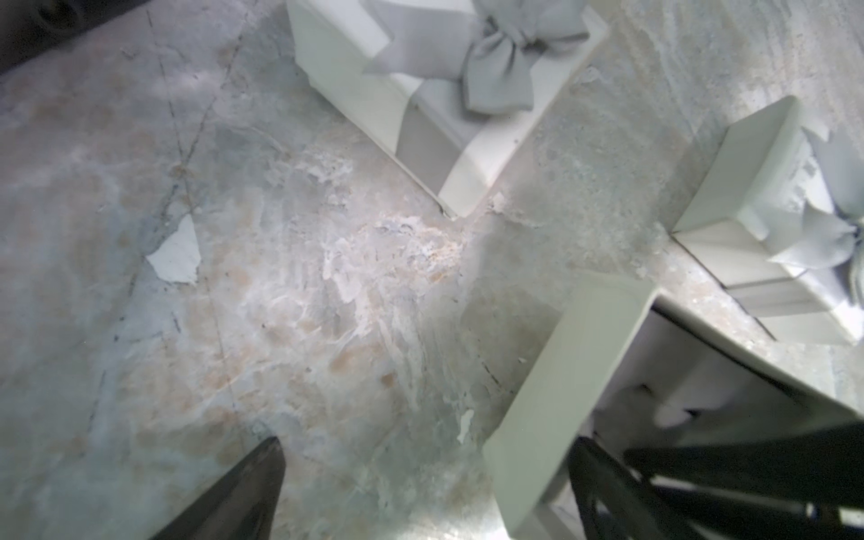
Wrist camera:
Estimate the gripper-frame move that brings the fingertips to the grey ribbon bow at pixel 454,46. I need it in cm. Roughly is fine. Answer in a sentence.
The hand-frame displacement from the fingertips to the grey ribbon bow at pixel 454,46 is 1 centimetre right, 10 centimetres up and 4 centimetres forward.
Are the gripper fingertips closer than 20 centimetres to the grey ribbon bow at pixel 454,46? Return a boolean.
True
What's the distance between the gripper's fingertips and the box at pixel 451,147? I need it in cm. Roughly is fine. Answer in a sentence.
The distance from the fingertips to the box at pixel 451,147 is 8 centimetres.
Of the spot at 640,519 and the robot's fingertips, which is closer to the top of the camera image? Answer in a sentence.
The robot's fingertips are closer to the top edge than the spot at 640,519.
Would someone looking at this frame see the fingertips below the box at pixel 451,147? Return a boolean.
True.
